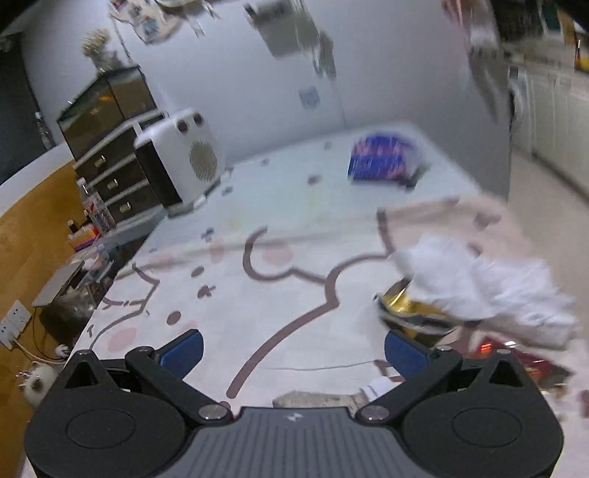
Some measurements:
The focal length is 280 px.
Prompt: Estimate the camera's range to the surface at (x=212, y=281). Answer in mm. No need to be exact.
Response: 373mm

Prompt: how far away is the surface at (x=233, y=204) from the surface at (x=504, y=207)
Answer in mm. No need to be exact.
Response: 511mm

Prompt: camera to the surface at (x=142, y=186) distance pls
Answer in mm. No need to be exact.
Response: 721mm

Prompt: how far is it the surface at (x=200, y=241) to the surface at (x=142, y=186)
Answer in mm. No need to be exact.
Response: 448mm

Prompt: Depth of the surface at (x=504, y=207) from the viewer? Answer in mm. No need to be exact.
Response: 282mm

